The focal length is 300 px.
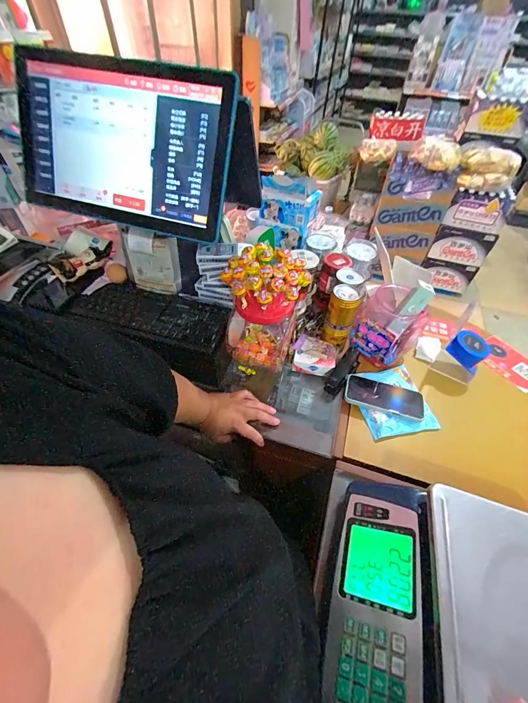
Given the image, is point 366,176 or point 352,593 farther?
point 366,176

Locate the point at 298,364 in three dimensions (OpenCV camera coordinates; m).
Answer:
(0.082, 0.032, 0.716)

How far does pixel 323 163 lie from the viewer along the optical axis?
97.17 inches

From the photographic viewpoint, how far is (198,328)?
628 mm

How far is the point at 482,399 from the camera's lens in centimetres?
70.2

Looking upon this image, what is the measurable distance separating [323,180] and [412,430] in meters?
2.50

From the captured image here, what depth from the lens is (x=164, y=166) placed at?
0.49 meters

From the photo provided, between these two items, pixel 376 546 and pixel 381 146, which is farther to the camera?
pixel 381 146

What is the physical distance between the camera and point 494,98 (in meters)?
1.88

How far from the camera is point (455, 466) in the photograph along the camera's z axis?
0.59 meters

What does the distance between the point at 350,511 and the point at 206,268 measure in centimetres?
52.4

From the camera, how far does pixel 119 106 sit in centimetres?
46.9

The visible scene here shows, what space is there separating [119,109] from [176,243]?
21.6 centimetres

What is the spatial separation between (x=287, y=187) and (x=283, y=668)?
86.3 centimetres

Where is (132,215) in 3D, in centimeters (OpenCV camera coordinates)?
(-22.8, -23.7, 52.4)

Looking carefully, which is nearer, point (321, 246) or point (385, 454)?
point (385, 454)

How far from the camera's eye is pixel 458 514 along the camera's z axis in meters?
0.42

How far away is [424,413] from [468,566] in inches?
11.76

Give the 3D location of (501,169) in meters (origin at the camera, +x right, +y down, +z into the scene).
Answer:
(1.482, -1.141, 1.883)

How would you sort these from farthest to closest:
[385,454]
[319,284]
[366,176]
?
1. [366,176]
2. [319,284]
3. [385,454]

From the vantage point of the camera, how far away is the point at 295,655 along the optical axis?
1.285 ft

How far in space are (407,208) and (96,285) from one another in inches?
85.58

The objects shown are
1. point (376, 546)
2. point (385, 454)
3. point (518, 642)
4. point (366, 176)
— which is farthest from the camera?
point (366, 176)
